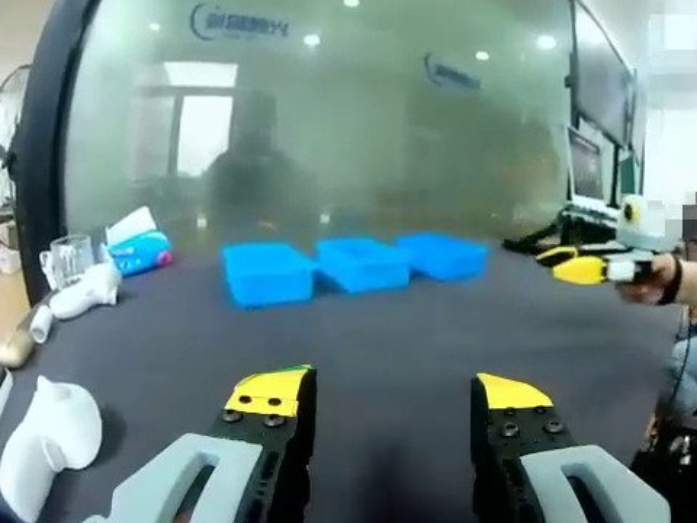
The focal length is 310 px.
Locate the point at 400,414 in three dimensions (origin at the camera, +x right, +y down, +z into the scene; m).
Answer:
(0.036, 0.119, 0.215)

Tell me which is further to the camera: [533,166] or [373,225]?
[533,166]

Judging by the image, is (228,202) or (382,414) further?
(228,202)

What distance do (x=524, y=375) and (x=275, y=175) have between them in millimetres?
610

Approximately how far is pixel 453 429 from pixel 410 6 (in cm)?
97.6

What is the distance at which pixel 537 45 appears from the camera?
89.1 cm

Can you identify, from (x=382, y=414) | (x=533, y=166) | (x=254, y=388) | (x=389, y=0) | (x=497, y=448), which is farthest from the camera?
(x=533, y=166)

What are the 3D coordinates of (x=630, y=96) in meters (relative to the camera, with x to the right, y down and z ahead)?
(1.146, -0.693, 0.728)

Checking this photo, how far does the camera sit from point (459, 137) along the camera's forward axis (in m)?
0.844

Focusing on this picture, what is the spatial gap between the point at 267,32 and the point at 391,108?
37.7cm

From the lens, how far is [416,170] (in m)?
0.811

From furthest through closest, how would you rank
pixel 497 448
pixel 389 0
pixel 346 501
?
pixel 389 0 > pixel 346 501 > pixel 497 448

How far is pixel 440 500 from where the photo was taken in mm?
134

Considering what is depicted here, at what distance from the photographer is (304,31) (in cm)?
57.6

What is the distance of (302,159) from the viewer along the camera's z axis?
26.60 inches

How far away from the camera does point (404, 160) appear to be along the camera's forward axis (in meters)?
0.787

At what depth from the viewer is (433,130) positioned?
0.797m

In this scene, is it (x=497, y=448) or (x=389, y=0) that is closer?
(x=497, y=448)

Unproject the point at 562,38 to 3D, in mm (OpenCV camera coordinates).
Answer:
(1016, -1124, 948)

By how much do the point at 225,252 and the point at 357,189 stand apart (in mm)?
392

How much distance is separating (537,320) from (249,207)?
0.597 metres

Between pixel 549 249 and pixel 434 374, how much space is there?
67.3cm

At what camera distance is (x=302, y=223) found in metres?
0.719
